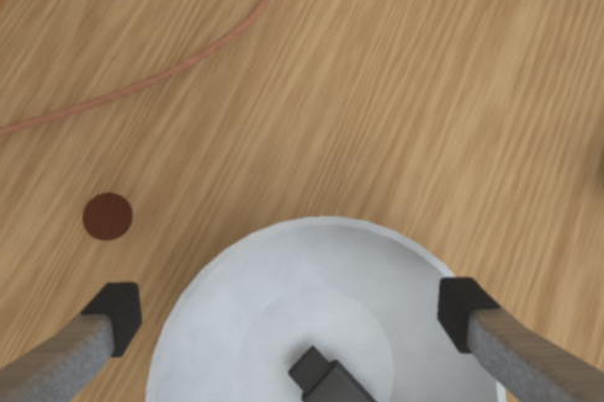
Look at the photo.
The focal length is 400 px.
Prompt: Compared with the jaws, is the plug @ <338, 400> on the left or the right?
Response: Right

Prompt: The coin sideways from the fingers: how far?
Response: 0.080 m left

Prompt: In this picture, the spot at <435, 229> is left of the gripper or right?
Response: Right

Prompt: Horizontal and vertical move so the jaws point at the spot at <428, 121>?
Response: 0.069 m right, 0.051 m up

